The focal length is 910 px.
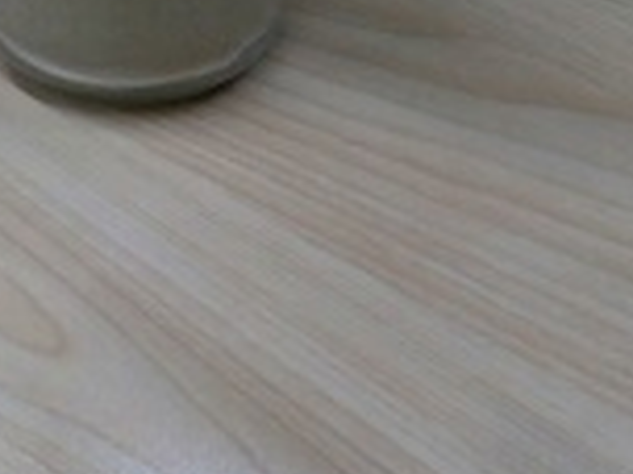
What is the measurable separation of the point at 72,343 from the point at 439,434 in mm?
58

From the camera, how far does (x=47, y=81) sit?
0.177 m

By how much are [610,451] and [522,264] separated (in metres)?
0.038

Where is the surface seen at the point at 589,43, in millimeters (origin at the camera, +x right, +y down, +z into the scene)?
(61, -44, 219)

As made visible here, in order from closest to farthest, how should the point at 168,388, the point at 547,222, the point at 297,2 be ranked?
the point at 168,388 → the point at 547,222 → the point at 297,2

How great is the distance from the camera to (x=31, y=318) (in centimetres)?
14.0

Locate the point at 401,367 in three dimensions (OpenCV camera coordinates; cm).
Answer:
(1.3, 2.1, 14.5)

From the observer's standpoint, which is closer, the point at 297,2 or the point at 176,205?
the point at 176,205

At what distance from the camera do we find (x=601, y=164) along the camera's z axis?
0.188 metres

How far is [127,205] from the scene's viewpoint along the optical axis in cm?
16.1

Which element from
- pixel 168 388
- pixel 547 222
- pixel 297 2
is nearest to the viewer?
pixel 168 388

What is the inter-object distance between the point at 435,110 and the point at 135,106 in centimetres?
6.2

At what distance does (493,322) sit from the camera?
154 mm

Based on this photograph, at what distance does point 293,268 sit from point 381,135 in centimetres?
4.2

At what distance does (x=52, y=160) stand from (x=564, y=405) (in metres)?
0.099

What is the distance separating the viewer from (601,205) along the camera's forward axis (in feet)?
0.588

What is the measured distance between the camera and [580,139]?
193 millimetres

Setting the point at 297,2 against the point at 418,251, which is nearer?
the point at 418,251

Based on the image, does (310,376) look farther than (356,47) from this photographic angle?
No

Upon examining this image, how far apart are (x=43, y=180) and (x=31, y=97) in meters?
0.025

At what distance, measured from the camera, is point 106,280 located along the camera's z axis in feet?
0.486

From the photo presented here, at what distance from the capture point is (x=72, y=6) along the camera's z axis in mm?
167

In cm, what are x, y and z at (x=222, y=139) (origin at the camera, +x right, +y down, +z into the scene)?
(-1.9, -1.9, 17.8)
